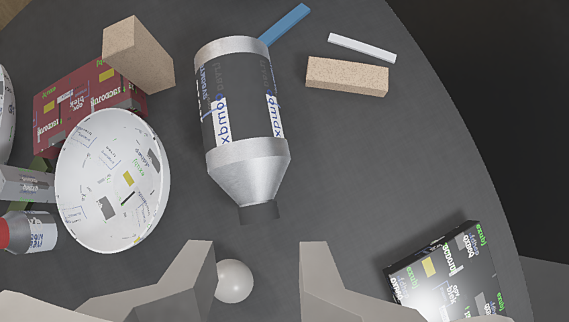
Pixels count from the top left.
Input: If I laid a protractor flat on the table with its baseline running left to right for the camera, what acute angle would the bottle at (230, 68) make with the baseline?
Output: 79 deg
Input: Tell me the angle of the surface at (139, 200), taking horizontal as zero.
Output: 0 deg
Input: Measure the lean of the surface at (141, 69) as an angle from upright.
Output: 0 deg
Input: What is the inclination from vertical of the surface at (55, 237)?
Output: 1 deg
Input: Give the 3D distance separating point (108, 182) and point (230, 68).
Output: 170 mm
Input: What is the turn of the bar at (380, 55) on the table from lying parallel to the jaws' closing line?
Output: 20 deg
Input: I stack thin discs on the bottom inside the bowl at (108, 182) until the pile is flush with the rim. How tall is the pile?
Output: 49 mm
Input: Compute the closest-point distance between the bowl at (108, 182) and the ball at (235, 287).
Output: 56 mm
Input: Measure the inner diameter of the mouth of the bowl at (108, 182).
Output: 117 mm
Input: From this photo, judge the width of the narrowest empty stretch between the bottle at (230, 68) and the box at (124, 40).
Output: 33 mm
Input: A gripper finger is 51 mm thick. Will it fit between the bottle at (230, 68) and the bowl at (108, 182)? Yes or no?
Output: No
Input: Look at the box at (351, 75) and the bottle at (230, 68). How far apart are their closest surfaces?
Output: 28 mm
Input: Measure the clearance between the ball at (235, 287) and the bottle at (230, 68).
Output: 31 mm
